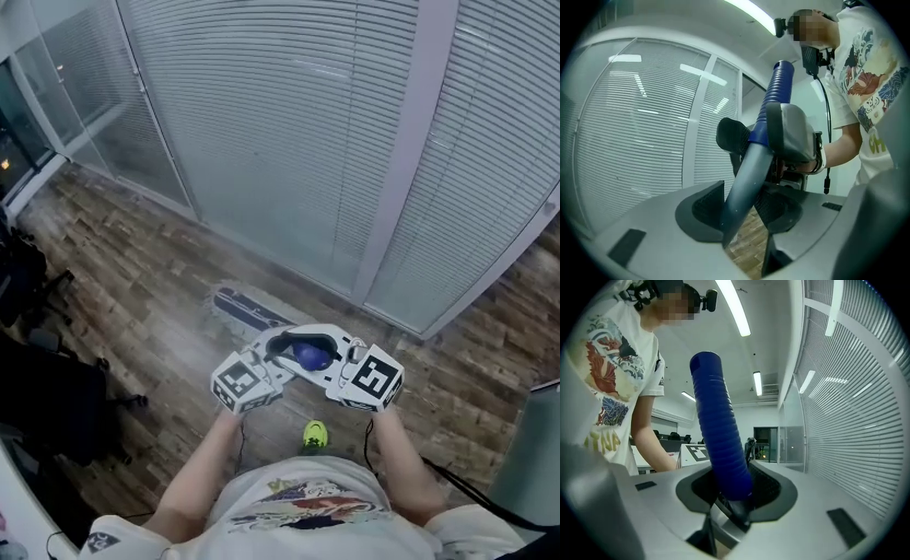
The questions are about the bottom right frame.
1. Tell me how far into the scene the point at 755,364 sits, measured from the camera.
263 centimeters.
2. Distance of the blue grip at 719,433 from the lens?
7 centimeters.
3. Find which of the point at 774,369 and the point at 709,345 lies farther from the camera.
The point at 774,369.
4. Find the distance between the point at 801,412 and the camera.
123 centimeters.
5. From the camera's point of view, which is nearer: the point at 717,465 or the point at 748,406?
The point at 717,465.
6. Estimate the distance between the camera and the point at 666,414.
351 centimeters.
